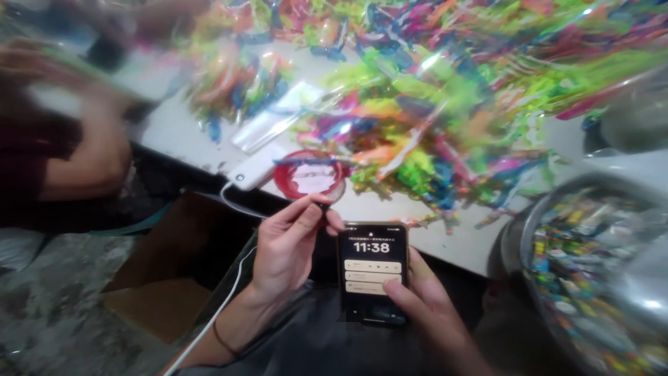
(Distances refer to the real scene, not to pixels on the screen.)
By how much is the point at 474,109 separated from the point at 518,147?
0.167m

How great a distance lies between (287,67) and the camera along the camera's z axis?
508 millimetres

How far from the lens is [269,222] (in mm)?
191

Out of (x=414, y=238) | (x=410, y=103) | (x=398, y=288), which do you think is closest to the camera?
(x=398, y=288)

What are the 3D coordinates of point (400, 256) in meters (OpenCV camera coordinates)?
(0.073, 0.100, 0.197)

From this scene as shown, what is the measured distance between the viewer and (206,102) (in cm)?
45.7

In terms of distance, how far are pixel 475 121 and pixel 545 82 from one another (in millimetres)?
269

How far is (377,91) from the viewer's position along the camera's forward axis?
321mm

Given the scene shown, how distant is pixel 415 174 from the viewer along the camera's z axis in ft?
1.067

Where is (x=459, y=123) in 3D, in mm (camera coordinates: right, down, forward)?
(207, -141, 300)

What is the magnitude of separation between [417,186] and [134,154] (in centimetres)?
78.2

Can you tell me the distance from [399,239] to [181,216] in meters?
0.817

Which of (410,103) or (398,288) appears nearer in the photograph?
(398,288)

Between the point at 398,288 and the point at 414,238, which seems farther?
the point at 414,238

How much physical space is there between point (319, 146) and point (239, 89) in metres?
0.315

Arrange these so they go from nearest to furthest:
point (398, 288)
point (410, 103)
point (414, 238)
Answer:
1. point (398, 288)
2. point (410, 103)
3. point (414, 238)

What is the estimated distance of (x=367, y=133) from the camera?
343 mm

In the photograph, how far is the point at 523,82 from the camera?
39.0 centimetres

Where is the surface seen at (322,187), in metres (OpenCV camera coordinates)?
(-0.025, -0.003, 0.381)

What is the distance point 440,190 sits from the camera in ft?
1.102

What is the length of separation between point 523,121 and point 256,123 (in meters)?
0.598

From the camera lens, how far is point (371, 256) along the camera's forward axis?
202 mm
